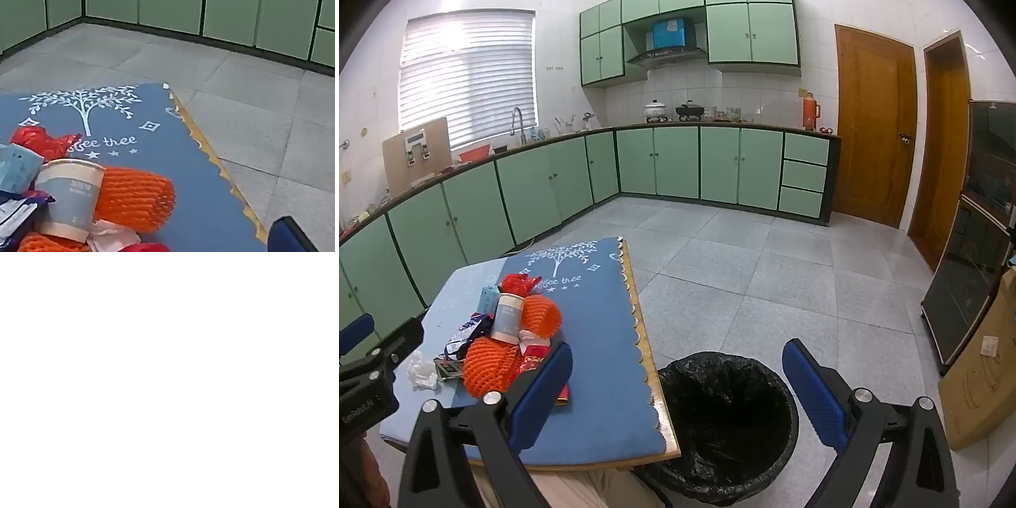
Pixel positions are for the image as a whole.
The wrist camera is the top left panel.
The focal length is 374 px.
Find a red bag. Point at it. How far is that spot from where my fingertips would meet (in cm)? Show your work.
Where the fingertips would meet: at (115, 217), depth ≈ 13.1 cm
Red bag: at (43, 140), depth ≈ 46.2 cm
Forward = object depth − fingertip depth = 46.2 − 13.1 = 33.1 cm
Right of the fingertips ≈ -9.0 cm
Down from the fingertips ≈ -0.9 cm
Straight-line distance = √(forward² + right² + down²) = √(33.1² + (-9.0)² + (-0.9)²) = 34.3 cm
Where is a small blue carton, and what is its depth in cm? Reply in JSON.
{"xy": [5, 167], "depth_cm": 36.5}
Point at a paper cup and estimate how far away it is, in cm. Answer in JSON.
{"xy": [71, 198], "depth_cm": 34.1}
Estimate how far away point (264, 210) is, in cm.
111.7
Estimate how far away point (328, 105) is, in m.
1.738
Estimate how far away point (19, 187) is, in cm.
37.0
